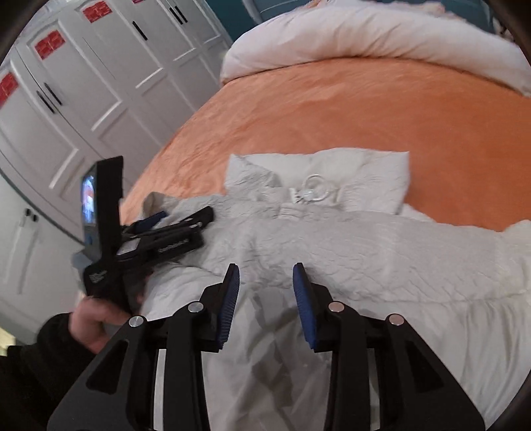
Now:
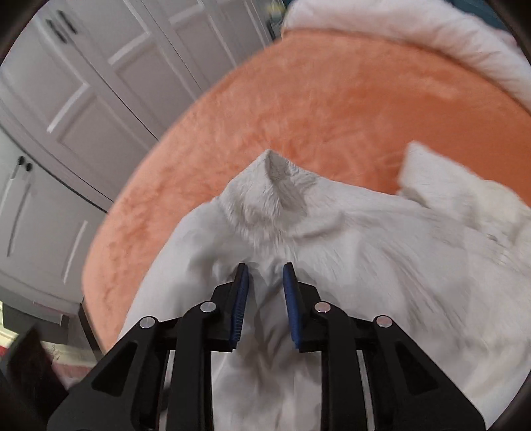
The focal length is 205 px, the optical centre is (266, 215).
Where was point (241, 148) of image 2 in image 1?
[165, 189]
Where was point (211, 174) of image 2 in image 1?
hidden
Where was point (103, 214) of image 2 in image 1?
hidden
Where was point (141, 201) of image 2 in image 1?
hidden
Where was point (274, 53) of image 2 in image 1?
[208, 107]
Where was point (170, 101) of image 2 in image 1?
[147, 158]
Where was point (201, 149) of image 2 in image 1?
[147, 193]
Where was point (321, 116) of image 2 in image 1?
[211, 155]
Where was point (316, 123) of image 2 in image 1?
[207, 161]
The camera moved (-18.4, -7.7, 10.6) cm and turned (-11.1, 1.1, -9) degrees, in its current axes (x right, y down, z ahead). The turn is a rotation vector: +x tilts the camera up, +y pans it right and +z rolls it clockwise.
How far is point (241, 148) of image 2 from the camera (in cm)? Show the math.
Same point in image 1: (165, 189)
Lens distortion: too large to triangulate
Depth ≈ 29.7 cm
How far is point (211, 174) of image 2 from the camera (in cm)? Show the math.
Same point in image 1: hidden, so can't triangulate
Depth ≈ 28.9 cm
